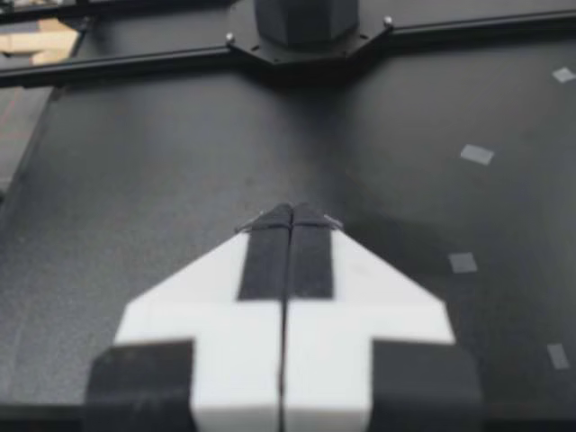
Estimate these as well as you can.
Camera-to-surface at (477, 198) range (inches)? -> 20
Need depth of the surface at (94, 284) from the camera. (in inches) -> 20
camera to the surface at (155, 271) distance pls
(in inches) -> 20
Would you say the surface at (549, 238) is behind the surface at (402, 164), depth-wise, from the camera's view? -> no
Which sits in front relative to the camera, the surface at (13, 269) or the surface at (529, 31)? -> surface at (13, 269)
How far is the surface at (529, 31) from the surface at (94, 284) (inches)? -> 23
